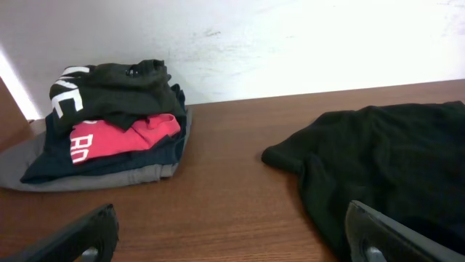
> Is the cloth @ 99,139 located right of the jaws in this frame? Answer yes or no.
No.
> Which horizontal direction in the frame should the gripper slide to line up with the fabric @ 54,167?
Left.
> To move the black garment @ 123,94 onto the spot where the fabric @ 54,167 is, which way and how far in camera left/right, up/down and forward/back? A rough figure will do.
Left 0.10 meters / down 0.11 meters / back 0.02 meters.
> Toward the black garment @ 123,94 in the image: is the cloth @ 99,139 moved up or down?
Up.
